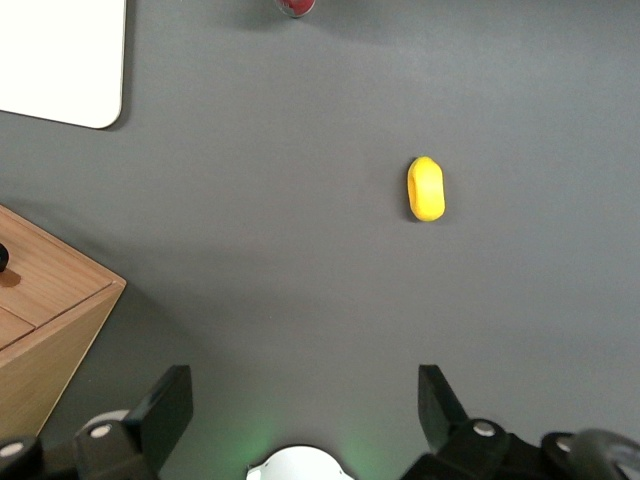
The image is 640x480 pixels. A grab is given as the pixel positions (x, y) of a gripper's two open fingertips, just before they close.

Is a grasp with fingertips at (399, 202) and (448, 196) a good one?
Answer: Yes

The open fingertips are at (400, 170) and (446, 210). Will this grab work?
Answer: Yes

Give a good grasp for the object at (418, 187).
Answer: [[400, 191], [445, 184]]

